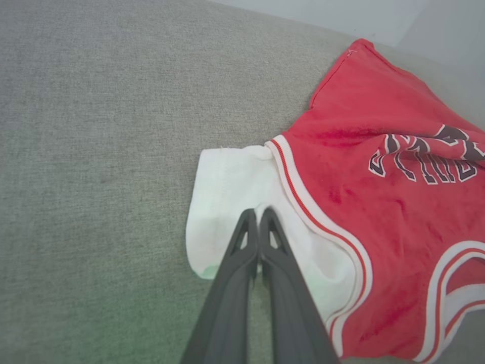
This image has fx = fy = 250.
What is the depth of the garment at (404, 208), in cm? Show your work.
Actual size ≈ 22.5 cm
Endpoints: (320, 83), (472, 310)
Apparent size = √((472 - 320)² + (310 - 83)²) = 273 px
Distance = focal length × actual size / apparent size = 250 × 22.5 / 273 = 20.6 cm
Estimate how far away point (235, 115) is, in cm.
19.3
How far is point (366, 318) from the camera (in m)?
0.135
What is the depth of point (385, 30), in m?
0.649
